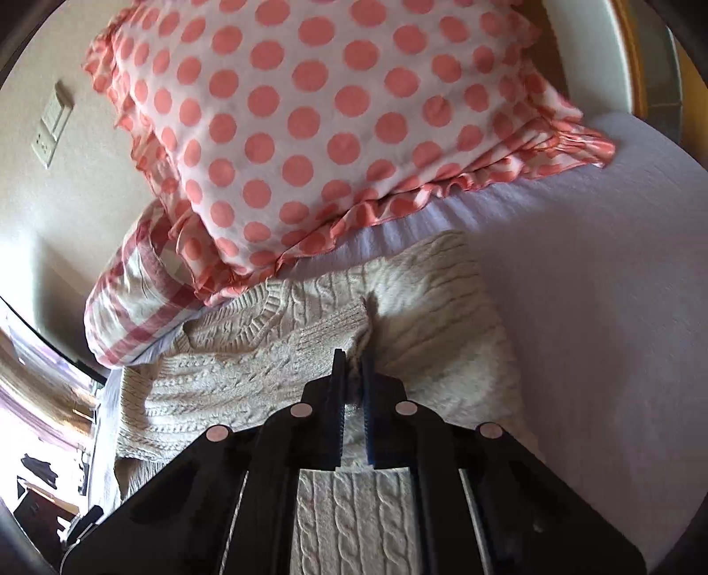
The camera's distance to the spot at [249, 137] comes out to 19.7 centimetres.
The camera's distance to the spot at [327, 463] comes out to 6.6 centimetres.
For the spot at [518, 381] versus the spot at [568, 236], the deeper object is the spot at [568, 236].
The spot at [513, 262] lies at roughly 16.5 centimetres from the camera.
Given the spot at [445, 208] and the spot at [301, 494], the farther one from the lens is the spot at [445, 208].
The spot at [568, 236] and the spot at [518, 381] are 11.9 centimetres apart.
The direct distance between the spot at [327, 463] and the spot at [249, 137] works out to 23.7 centimetres.
